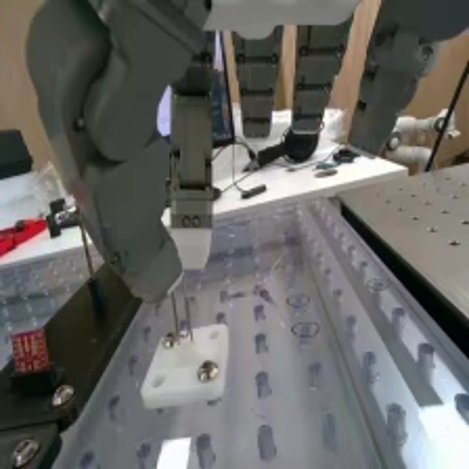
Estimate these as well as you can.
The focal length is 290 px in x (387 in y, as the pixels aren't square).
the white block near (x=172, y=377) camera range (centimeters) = 13.6
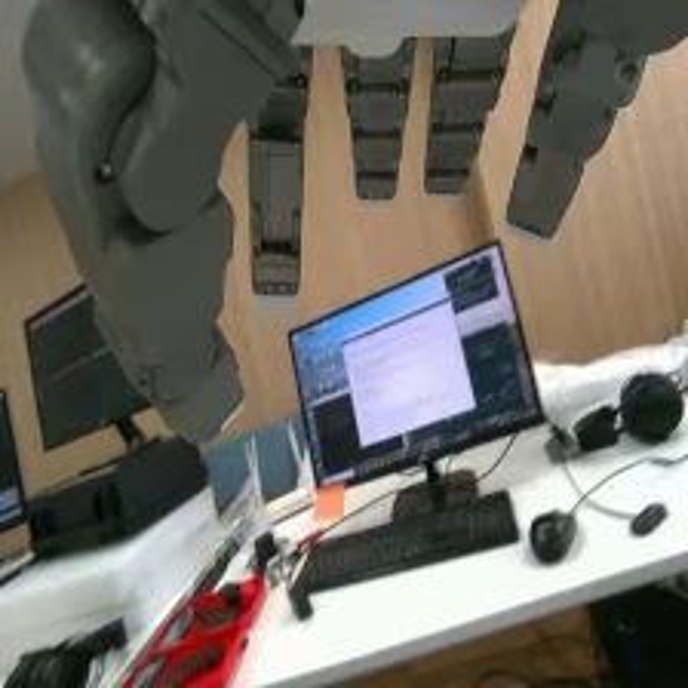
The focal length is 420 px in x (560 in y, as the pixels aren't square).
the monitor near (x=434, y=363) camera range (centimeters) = 95.2
